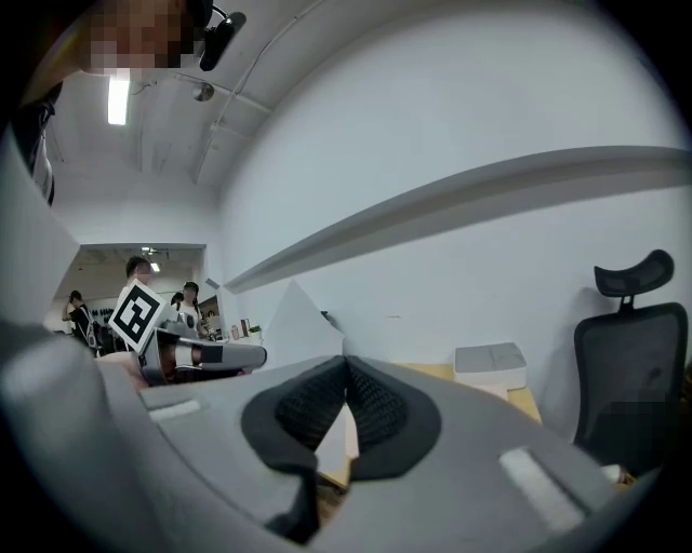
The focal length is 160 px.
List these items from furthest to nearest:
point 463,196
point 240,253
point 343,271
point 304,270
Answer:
point 240,253 → point 304,270 → point 343,271 → point 463,196

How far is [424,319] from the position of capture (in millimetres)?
718

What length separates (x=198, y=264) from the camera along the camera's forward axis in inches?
103.84

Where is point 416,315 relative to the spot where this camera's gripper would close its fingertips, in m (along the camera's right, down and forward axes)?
(0.344, 0.143, 0.633)

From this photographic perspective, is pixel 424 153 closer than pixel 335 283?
Yes

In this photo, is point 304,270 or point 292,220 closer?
point 292,220

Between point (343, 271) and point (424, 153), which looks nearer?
point (424, 153)

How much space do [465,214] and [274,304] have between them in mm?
1605

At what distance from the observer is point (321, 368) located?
0.285 feet

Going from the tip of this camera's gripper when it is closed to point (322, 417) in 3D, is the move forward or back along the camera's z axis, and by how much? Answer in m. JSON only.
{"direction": "back", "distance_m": 0.031}

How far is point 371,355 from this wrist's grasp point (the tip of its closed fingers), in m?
0.900

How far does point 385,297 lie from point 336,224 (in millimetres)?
460

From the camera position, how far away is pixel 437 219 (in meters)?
0.672

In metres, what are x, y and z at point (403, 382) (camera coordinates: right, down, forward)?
(0.027, 0.051, 0.067)

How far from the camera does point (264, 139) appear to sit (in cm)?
136.2

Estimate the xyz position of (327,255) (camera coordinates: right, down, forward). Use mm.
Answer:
(-131, -133, 1067)

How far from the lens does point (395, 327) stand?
2.645 ft

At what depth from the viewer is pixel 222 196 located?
2215 mm

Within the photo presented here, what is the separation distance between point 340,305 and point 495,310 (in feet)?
2.688

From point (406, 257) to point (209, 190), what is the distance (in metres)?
3.390

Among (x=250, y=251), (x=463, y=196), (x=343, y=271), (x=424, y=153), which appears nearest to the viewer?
(x=424, y=153)

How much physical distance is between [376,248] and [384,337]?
18.98 inches

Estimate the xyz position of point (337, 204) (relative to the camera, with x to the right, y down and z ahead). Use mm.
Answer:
(-46, -362, 794)

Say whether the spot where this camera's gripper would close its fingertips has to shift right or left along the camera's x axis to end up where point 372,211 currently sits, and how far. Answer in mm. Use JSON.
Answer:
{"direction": "right", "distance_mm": 128}

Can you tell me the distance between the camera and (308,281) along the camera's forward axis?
1178 mm

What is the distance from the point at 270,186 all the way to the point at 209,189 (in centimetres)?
219.9

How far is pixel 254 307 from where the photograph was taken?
5.824 feet
